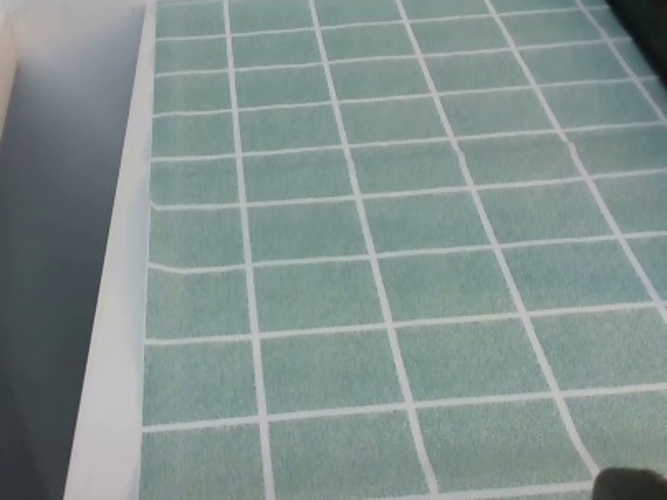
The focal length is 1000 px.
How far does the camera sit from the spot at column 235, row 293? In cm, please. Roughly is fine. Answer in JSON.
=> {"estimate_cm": 39}
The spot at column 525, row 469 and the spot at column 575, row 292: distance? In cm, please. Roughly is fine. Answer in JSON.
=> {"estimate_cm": 9}
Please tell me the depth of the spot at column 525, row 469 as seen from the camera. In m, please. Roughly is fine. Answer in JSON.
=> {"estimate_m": 0.32}
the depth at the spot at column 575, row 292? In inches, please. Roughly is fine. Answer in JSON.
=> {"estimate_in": 15}
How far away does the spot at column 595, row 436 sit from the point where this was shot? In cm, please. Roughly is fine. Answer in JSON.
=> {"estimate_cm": 33}
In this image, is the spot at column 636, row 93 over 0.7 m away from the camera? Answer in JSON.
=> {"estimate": false}
